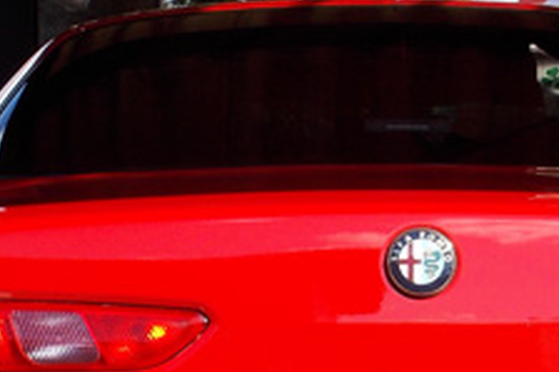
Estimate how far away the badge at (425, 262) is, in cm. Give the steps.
Edge pixels: (384, 262), (458, 262)
Physical size ≈ 8.7 cm
Size in the image = 458 − 384 = 74 px
Focal length ≈ 2070 px
Depth = focal length × physical size ÷ size in the image = 2070 × 8.7 ÷ 74 = 243.4 cm
